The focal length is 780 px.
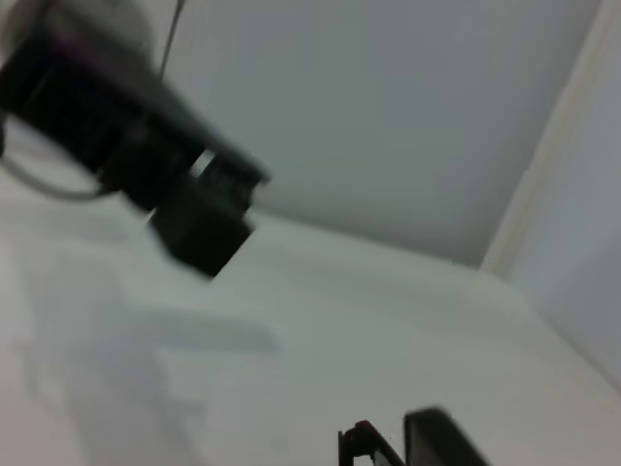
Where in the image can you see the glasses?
[360, 440]

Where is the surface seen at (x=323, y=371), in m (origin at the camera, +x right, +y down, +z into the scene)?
(0.008, 0.087, 0.490)

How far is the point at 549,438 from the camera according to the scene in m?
0.52

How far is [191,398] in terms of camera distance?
41.0 centimetres

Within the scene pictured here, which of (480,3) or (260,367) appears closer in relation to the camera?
(260,367)

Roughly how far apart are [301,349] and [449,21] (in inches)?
13.21

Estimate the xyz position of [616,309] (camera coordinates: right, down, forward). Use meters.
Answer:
(0.245, 0.061, 0.637)

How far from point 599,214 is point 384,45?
0.765 feet

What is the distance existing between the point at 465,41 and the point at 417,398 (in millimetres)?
340

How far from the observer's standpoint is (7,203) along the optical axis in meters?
0.55

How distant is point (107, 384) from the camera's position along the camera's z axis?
394 millimetres

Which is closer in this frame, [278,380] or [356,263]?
[278,380]

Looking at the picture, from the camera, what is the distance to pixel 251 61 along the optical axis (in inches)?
26.02

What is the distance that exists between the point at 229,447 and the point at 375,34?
16.15 inches

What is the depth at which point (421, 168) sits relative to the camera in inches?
29.32

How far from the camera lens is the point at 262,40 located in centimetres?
65.4

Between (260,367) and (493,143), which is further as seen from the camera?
(493,143)

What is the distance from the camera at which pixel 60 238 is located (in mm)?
530
